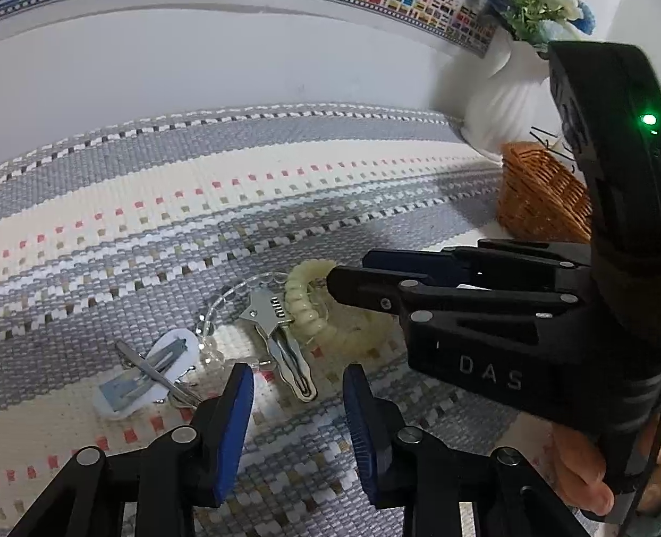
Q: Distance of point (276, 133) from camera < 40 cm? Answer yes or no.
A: yes
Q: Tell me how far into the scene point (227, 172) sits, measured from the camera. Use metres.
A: approximately 0.206 m
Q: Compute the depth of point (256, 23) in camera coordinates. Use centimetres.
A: approximately 21.4 cm
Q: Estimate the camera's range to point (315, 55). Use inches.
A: approximately 10.6 in
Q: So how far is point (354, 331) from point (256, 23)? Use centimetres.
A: approximately 25.5 cm
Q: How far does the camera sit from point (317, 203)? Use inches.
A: approximately 8.6 in
